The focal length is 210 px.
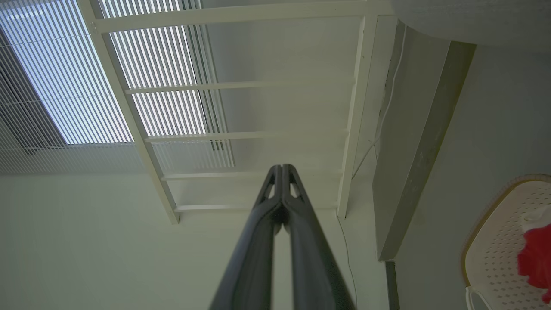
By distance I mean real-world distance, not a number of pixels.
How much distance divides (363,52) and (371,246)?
82.2 cm

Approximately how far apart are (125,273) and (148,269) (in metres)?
0.113

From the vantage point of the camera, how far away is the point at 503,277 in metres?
0.373

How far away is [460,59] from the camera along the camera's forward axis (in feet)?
1.642

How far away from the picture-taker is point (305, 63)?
33.26 inches

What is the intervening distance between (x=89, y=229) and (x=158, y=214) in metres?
0.363

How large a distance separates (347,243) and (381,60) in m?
0.793

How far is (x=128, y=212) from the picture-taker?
1.033 metres

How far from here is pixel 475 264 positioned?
39.0cm

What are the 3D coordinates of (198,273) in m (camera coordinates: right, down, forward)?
(-0.349, 0.538, 0.942)

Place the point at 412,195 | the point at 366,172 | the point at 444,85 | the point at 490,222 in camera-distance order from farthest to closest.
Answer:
1. the point at 366,172
2. the point at 412,195
3. the point at 444,85
4. the point at 490,222

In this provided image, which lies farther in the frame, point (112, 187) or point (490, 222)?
point (112, 187)

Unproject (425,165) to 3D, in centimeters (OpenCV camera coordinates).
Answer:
(48.3, 3.7, 66.8)

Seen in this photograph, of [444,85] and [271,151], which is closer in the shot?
[444,85]

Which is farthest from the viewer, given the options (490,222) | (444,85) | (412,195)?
(412,195)

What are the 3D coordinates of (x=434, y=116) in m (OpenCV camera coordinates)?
(0.449, -0.108, 0.582)

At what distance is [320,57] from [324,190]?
59.0 centimetres

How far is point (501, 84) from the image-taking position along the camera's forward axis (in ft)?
1.413

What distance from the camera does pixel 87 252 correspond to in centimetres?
98.0

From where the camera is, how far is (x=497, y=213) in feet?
1.109

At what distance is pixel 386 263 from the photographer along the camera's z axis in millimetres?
940

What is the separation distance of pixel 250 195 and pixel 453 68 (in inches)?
34.38
